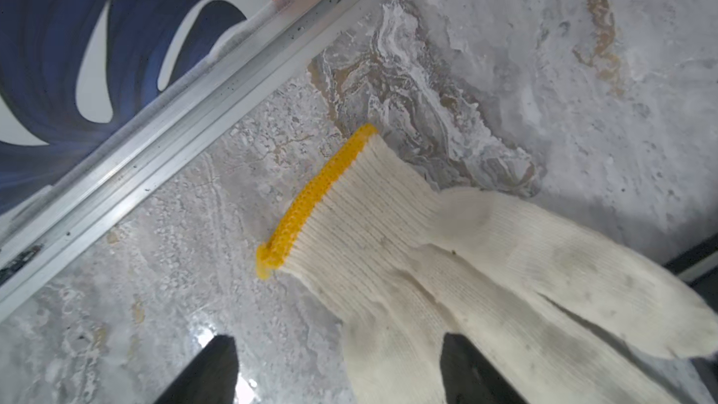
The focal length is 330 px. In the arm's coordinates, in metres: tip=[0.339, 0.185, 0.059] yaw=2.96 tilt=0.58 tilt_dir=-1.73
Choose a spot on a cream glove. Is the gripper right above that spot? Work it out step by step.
Cream glove: pixel (418, 262)
Going straight down, the gripper lands at: (343, 302)
Gap right in the image ≈ 0.035 m
Gap up in the image ≈ 0.017 m
Image right, in the arm's axes = (cos(yaw), sin(yaw)) = (cos(2.96), sin(2.96)) = (-0.984, 0.181)
Image up, in the arm's axes = (-sin(yaw), cos(yaw)) = (-0.181, -0.984)
Move = gap right × image right + gap up × image up = 0.035 × (-0.984, 0.181) + 0.017 × (-0.181, -0.984) = (-0.038, -0.010) m
Target = tip + move = (0.339, 0.185) + (-0.038, -0.010) = (0.301, 0.175) m
Length of the move = √((-0.038)² + (-0.010)²) = 0.039 m
Lined up (within 0.02 m)? 0.039 ≥ 0.02, so no
